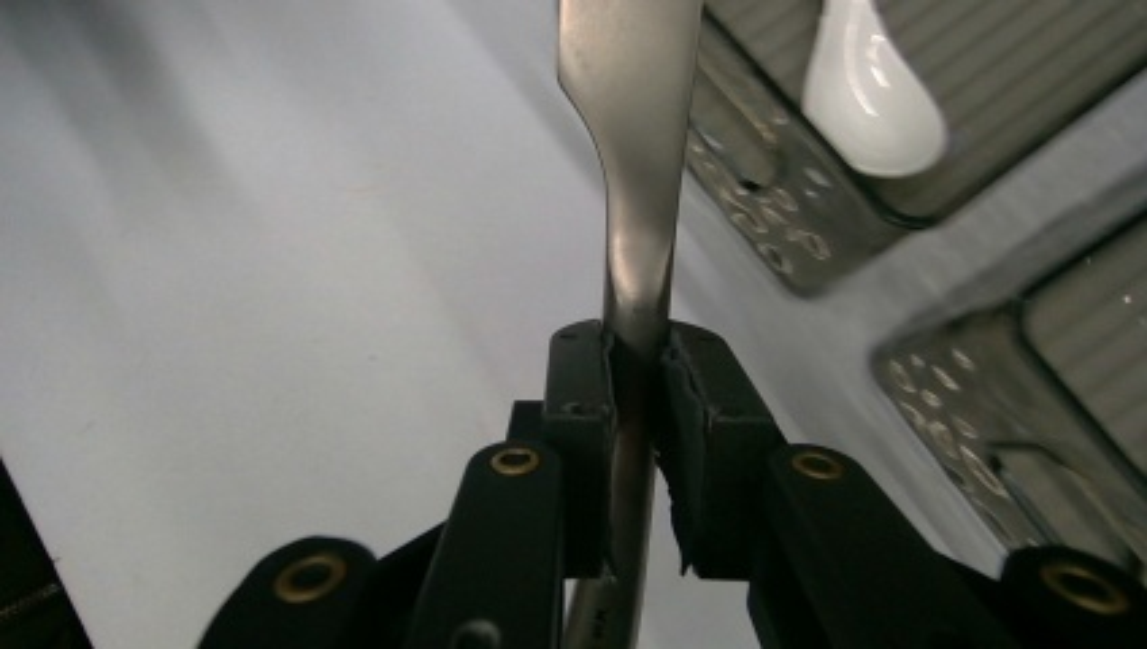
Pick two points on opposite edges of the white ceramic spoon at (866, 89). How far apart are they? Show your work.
Real span ~ 3.8 cm
Edge pixels: (815, 123), (906, 65)
Apparent span = sqrt((906 - 815)**2 + (123 - 65)**2) = 108 px
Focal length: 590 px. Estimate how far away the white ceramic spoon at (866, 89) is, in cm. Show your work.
Depth = focal length * real span / apparent span = 590 * 3.8 / 108 = 20.8 cm
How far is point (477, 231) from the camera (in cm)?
21.5
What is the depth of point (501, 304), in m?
0.21
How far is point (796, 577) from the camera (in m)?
0.06
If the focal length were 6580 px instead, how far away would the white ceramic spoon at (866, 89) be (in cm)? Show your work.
Depth = focal length * real span / apparent span = 6580 * 3.8 / 108 = 231.5 cm
